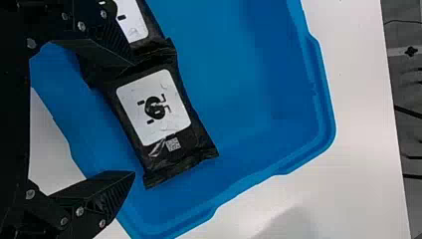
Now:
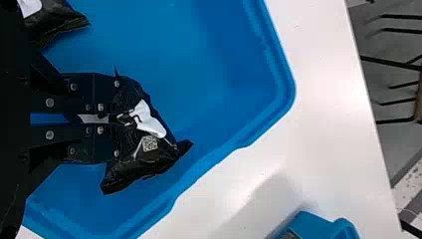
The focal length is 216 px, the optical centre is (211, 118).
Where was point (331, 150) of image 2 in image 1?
[355, 194]
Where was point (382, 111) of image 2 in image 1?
[409, 164]
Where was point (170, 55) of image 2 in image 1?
[229, 83]
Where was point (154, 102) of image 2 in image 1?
[207, 120]
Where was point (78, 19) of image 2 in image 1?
[168, 48]
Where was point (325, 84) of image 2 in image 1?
[358, 130]
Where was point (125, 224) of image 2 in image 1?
[172, 221]
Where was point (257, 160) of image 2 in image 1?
[283, 189]
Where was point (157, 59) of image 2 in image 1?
[218, 85]
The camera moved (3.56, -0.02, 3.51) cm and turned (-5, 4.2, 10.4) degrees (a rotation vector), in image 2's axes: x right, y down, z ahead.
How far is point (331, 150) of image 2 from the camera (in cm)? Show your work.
Match in image 1: (355, 194)
Lens distortion: small
With the camera's turn undone = (355, 194) rotated by (5, -4.2, -10.4) degrees = (339, 147)
Shift in x = 339 − 331 = 8 px, too small to triangulate
Depth by eye ≈ 37.4 cm
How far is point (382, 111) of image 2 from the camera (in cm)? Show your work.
Match in image 1: (409, 164)
Lens distortion: small
With the camera's turn undone = (409, 164) rotated by (5, -4.2, -10.4) degrees = (383, 110)
Shift in x = 383 − 382 = 1 px, too small to triangulate
Depth by eye ≈ 168.2 cm
